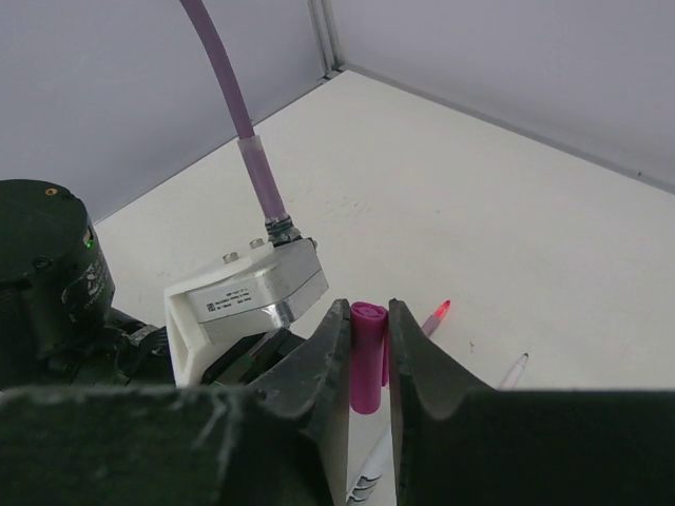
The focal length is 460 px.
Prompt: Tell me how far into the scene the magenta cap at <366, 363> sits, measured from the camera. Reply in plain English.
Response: The magenta cap at <366, 363> lies at roughly 142 mm from the camera.

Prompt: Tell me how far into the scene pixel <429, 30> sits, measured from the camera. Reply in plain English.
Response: Pixel <429, 30> lies at roughly 626 mm from the camera.

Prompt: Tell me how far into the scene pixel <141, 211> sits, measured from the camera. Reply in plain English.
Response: Pixel <141, 211> lies at roughly 636 mm from the camera.

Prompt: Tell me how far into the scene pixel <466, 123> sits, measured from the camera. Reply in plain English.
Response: Pixel <466, 123> lies at roughly 622 mm from the camera.

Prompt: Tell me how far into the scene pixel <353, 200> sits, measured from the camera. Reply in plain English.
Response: Pixel <353, 200> lies at roughly 564 mm from the camera.

